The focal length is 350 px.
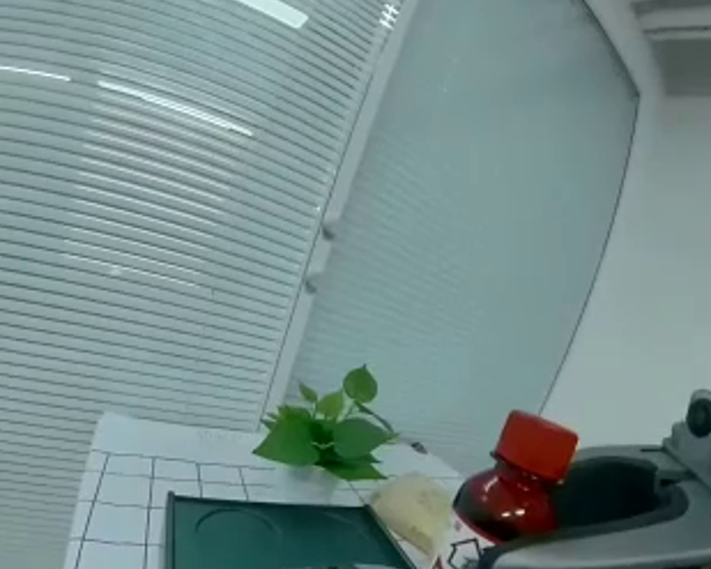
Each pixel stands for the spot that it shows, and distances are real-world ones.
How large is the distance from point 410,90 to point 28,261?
81.2 centimetres

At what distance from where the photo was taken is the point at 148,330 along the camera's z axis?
55.6 centimetres

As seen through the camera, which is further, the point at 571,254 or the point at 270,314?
the point at 571,254

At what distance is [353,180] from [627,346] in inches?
43.09

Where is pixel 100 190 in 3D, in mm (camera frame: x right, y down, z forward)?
(-409, -181, 510)

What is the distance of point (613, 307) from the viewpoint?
3.863 ft

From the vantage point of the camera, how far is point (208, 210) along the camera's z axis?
603 mm

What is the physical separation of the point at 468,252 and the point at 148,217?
0.730 metres

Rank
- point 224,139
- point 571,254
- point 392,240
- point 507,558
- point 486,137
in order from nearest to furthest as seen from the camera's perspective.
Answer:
point 507,558, point 224,139, point 392,240, point 486,137, point 571,254

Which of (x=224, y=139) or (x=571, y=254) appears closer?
(x=224, y=139)

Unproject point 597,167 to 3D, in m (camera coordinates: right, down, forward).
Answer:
(0.864, -0.472, 1.191)

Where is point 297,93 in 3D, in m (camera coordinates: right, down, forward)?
(-0.102, -0.370, 0.666)

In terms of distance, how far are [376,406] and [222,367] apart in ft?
1.318

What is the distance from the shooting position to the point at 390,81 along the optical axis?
2.488 ft

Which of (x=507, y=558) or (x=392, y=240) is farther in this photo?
(x=392, y=240)

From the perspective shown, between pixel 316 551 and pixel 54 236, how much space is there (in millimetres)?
617

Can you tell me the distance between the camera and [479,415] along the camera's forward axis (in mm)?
1040

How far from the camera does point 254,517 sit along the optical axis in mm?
290

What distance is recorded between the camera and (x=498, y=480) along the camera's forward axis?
116 millimetres

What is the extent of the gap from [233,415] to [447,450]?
2.296 feet

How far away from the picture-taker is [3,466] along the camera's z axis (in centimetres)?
40.4

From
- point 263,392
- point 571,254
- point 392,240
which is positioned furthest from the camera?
point 571,254

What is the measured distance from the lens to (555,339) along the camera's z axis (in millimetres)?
1189
